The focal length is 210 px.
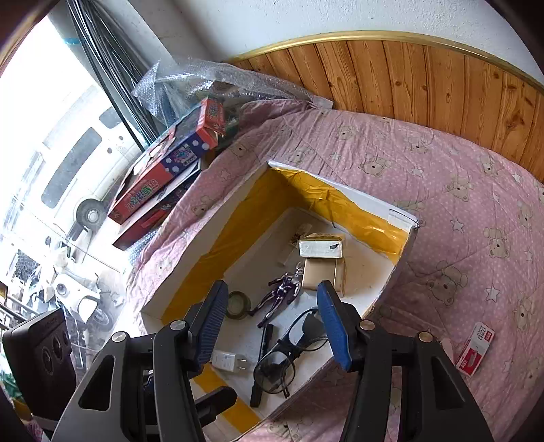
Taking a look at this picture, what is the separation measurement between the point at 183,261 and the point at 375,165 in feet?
1.25

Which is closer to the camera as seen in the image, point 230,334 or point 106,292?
point 230,334

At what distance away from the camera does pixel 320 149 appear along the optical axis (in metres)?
0.44

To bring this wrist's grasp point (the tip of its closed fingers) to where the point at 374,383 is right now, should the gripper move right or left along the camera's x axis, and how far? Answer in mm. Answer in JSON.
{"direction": "right", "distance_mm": 30}

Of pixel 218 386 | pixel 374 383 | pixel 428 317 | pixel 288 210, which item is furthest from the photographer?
pixel 288 210

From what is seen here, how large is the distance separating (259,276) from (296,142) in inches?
13.34

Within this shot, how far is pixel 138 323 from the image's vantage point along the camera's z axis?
0.40 m

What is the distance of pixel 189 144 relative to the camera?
0.47 m

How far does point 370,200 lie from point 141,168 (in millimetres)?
746

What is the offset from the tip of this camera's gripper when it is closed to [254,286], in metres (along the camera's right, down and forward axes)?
(-0.029, 0.055, 0.207)

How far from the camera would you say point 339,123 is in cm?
46.7

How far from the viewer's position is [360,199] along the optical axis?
0.701 feet

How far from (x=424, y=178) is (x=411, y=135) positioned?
5.35 inches

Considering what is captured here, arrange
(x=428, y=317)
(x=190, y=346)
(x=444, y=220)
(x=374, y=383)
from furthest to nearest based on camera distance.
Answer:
(x=444, y=220), (x=428, y=317), (x=190, y=346), (x=374, y=383)

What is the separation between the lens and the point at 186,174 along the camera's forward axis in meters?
0.49

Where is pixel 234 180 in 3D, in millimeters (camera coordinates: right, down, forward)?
(-94, -126, 506)

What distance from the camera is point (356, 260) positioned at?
289 millimetres

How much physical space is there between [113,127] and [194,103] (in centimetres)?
428.6

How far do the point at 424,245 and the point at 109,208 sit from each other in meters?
0.87

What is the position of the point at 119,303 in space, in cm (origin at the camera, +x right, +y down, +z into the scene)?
(-176.8, 84.6, 185.6)

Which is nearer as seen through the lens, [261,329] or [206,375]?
[206,375]

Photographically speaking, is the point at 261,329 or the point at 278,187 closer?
the point at 261,329

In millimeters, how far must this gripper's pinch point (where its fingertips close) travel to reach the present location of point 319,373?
86

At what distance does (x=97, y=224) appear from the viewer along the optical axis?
3.41 metres

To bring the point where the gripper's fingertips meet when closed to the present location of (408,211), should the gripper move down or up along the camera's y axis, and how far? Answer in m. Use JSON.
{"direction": "up", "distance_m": 0.068}

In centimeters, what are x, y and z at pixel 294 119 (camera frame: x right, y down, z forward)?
(6.4, -31.9, 53.6)

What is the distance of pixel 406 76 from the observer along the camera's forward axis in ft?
0.95
